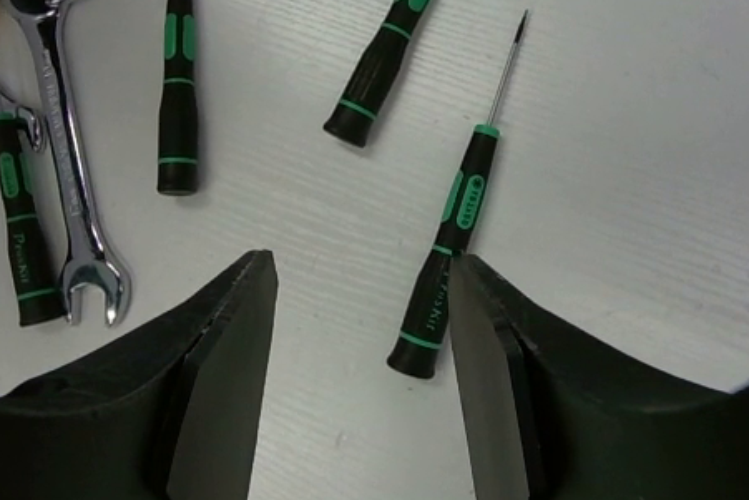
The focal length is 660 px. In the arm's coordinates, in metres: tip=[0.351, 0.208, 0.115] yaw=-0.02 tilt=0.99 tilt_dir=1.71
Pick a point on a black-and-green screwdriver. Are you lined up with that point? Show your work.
Black-and-green screwdriver: pixel (455, 220)
Where the gripper would land if it went straight down: (426, 260)
Gap right in the picture ≈ 0.011 m
Gap up in the picture ≈ 0.015 m
Picture right, in the arm's axes = (cos(yaw), sin(yaw)) = (cos(-0.02), sin(-0.02)) = (1.000, -0.020)
Picture up, in the arm's axes = (-sin(yaw), cos(yaw)) = (0.020, 1.000)
Move = gap right × picture right + gap up × picture up = 0.011 × (1.000, -0.020) + 0.015 × (0.020, 1.000) = (0.011, 0.015) m
Goal = tip + move = (0.351, 0.208) + (0.011, 0.015) = (0.362, 0.223) m
Distance to move = √(0.011² + 0.015²) = 0.019 m
Lined up (within 0.02 m)? 0.019 < 0.02, so yes
